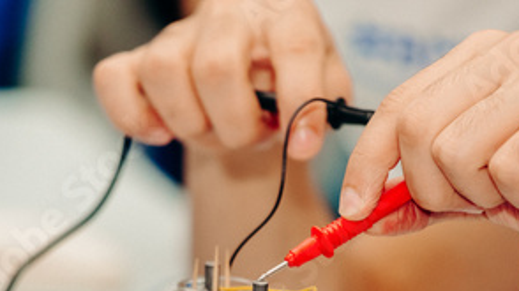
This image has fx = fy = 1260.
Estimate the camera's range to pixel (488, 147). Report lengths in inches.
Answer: 18 inches
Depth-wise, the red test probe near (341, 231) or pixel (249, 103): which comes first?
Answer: The red test probe near (341, 231)
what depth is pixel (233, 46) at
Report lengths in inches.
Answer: 22 inches
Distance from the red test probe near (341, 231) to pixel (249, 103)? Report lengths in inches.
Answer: 5 inches
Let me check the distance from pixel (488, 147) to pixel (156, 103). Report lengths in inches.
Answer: 7 inches
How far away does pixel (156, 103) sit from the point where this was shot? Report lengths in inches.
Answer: 23 inches
